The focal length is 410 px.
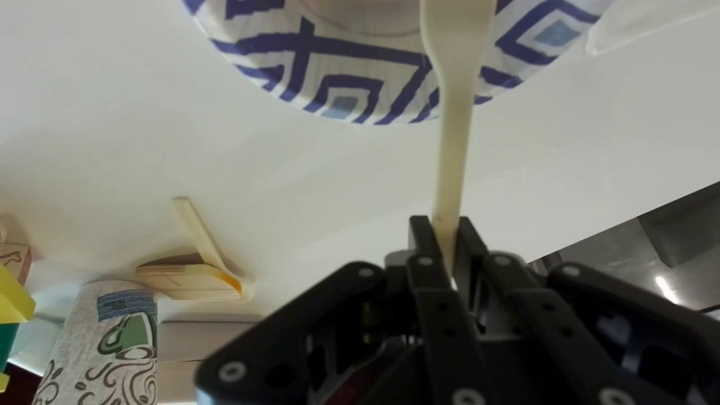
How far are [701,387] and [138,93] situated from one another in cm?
22.1

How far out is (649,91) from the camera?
0.773ft

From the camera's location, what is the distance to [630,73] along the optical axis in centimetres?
22.1

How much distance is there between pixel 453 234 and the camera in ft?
0.51

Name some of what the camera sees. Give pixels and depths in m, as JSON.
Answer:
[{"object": "fork", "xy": [455, 121], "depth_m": 0.142}]

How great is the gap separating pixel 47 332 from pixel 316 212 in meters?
0.28

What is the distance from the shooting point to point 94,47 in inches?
6.60

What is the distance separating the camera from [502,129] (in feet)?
0.80

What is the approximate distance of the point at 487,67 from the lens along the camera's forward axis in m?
0.16

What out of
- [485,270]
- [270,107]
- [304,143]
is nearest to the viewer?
[485,270]

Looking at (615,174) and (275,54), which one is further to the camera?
(615,174)

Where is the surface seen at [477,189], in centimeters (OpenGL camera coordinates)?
(8.2, 1.1, -29.5)

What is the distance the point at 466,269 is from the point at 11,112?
211mm

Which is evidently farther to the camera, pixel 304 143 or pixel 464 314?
pixel 304 143

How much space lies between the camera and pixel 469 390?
0.230 feet

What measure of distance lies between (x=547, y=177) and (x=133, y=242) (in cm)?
29.6

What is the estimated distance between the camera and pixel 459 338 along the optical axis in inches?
3.38

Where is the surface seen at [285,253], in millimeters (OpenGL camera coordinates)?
(-63, -40, -334)
